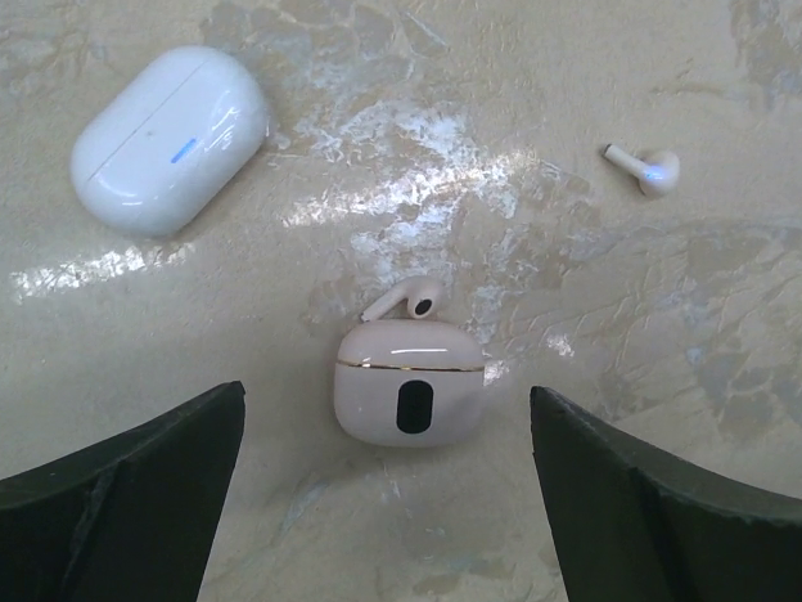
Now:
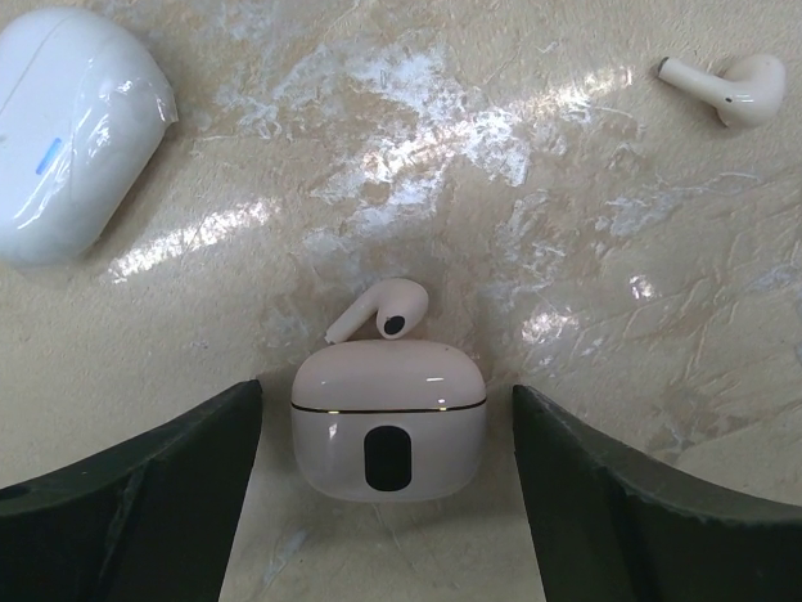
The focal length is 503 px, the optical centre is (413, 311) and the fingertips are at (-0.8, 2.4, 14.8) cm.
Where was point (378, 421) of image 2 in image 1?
[410, 376]
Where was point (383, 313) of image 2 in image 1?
[416, 297]
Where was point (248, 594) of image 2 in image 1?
[267, 540]
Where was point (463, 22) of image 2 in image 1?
[480, 101]
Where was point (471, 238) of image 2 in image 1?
[474, 252]
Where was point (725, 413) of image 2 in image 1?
[641, 395]
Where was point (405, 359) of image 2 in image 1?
[431, 332]
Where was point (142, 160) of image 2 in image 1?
[240, 164]
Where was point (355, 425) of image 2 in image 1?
[392, 378]
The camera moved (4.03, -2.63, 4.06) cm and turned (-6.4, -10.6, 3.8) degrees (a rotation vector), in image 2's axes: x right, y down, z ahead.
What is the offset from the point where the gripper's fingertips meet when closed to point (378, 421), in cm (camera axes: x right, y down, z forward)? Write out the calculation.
In image 1: (410, 376)
Lens distortion: small
With the camera's turn undone = (410, 376) rotated by (6.4, 10.6, -3.8) degrees = (506, 317)
Disparity in x = 506 - 378 = 128 px
Pixels from centre = 506 - 413 = 93 px
Depth = (focal length * move right - pixels from centre * move ahead) / disparity = (503 * 4.03 - 93 * 4.06) / 128 = (2027.09 - 377.58) / 128 = 1649.51 / 128 = 12.9 cm
Right of the camera = (x - centre x) * depth / focal length = (378 - 413) * 12.9 / 503 = -0.9 cm
Down from the camera = (y - centre y) * depth / focal length = (421 - 311) * 12.9 / 503 = 2.8 cm
From the fingertips = (right, down, depth) - fingertips = (-0.9, 2.8, 12.9) - (-0.8, 2.4, 14.8) = (-0.1, 0.4, -1.9) cm
If I closed now, would that point be between the fingertips? maybe
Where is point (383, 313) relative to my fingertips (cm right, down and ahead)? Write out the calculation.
In image 1: (416, 297)
Lens distortion: small
With the camera's turn undone = (416, 297) rotated by (6.4, 10.6, -3.8) degrees = (508, 236)
Disparity in x = 508 - 383 = 125 px
Pixels from centre = 508 - 413 = 95 px
Depth = (focal length * move right - pixels from centre * move ahead) / disparity = (503 * 4.03 - 95 * 4.06) / 125 = (2027.09 - 385.7) / 125 = 1641.39 / 125 = 13.1 cm
Right of the camera = (x - centre x) * depth / focal length = (383 - 413) * 13.1 / 503 = -0.8 cm
Down from the camera = (y - centre y) * depth / focal length = (313 - 311) * 13.1 / 503 = 0.1 cm
From the fingertips = (right, down, depth) - fingertips = (-0.8, 0.1, 13.1) - (-0.8, 2.4, 14.8) = (0.0, -2.3, -1.7) cm
If I closed now, would that point be between the fingertips? no
